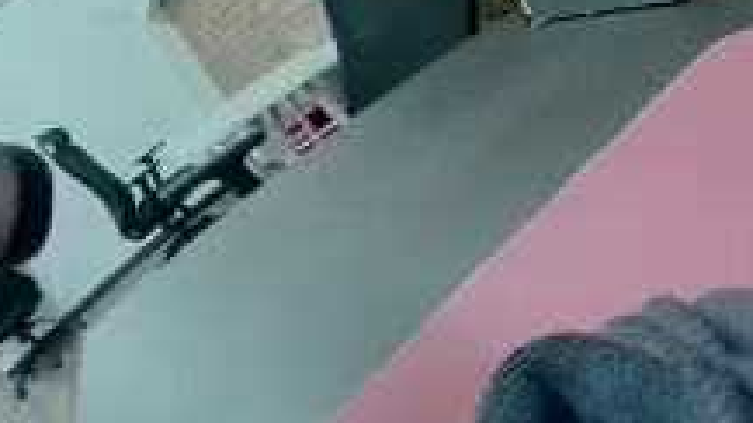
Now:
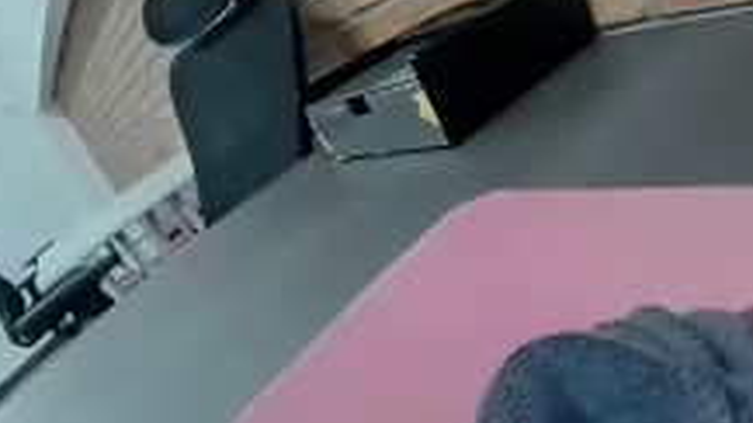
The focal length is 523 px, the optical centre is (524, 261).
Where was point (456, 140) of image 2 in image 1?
out of view
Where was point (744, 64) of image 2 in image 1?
out of view
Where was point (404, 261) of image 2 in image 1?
[684, 73]
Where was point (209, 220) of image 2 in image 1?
[353, 109]
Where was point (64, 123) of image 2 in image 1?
[171, 29]
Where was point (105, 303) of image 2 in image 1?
[247, 179]
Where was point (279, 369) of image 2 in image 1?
[581, 151]
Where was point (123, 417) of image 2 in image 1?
[384, 212]
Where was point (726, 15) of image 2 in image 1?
out of view
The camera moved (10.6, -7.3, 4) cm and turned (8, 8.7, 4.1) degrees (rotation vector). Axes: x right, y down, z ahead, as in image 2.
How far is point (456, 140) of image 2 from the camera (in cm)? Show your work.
Match in image 1: out of view, so can't triangulate
Estimated depth: about 41.0 cm
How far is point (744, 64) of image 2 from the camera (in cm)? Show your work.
Match in image 1: out of view, so can't triangulate
Estimated depth: about 33.3 cm
